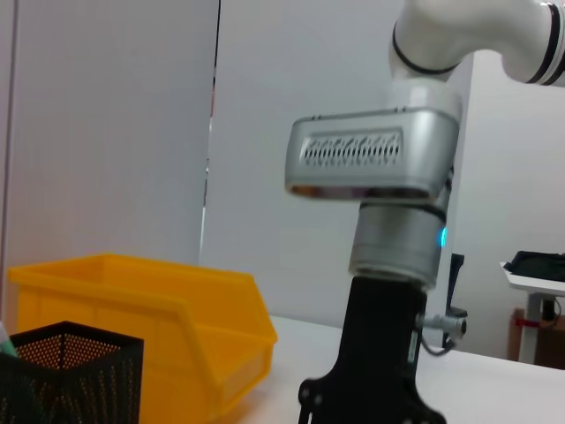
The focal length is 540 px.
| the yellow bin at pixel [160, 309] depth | 43.9cm |
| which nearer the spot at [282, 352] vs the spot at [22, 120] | the spot at [22, 120] |
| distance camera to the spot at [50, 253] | 59.1cm |
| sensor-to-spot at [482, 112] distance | 255.3cm |
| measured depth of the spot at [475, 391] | 62.6cm |
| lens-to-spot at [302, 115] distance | 86.3cm |
